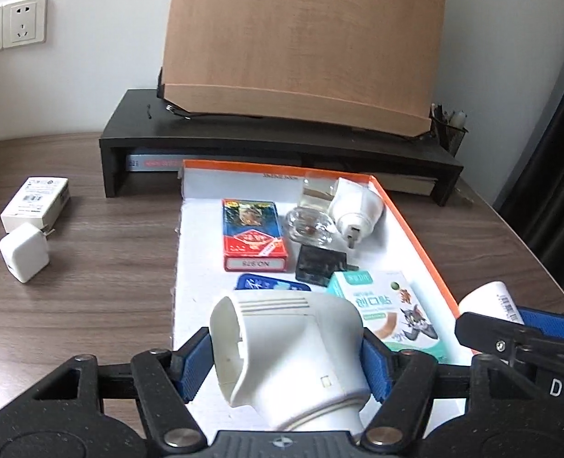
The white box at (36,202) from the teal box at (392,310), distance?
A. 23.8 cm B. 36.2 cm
B. 36.2 cm
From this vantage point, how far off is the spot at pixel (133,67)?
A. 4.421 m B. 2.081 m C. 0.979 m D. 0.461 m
D. 0.461 m
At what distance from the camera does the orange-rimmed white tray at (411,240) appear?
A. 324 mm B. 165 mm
A. 324 mm
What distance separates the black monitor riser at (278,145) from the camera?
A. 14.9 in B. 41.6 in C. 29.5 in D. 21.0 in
A. 14.9 in
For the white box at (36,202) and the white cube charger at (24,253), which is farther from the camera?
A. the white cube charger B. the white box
B. the white box
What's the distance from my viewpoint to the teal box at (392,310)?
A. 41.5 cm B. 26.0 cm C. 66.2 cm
B. 26.0 cm
